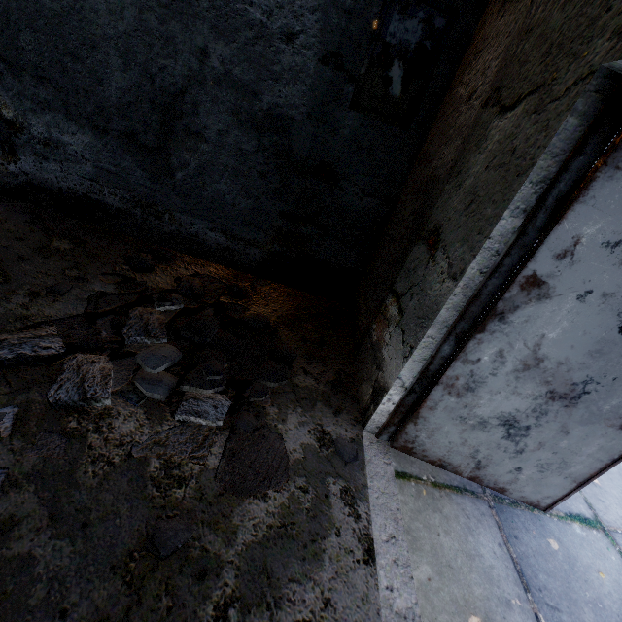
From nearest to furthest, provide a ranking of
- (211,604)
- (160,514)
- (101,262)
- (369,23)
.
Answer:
(211,604)
(160,514)
(369,23)
(101,262)

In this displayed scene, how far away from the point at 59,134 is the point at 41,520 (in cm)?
332

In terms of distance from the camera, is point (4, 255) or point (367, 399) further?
point (4, 255)

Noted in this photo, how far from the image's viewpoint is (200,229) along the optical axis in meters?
3.39

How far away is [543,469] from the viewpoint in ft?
6.58

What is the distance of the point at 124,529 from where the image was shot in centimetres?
137

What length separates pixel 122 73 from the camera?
8.86ft

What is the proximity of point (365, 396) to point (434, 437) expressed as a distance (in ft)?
1.79

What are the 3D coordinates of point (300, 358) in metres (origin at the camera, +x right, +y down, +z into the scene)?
(-0.09, 0.41, 2.70)

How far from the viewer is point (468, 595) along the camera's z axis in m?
1.68

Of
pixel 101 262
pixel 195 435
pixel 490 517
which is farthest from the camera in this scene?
pixel 101 262

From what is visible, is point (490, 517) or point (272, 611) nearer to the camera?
point (272, 611)

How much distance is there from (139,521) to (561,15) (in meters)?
3.04

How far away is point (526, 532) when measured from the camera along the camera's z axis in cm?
211

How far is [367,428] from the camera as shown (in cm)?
223

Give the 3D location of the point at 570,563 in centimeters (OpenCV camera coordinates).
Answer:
(169, 164, 203)

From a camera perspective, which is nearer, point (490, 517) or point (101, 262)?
point (490, 517)

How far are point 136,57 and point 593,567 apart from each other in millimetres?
5133

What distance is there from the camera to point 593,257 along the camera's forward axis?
1393 mm

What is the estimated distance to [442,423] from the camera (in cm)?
201

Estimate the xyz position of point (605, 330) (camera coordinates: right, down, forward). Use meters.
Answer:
(1.45, 0.10, 1.53)

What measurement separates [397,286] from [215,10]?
2.61 meters

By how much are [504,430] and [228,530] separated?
1.69 meters
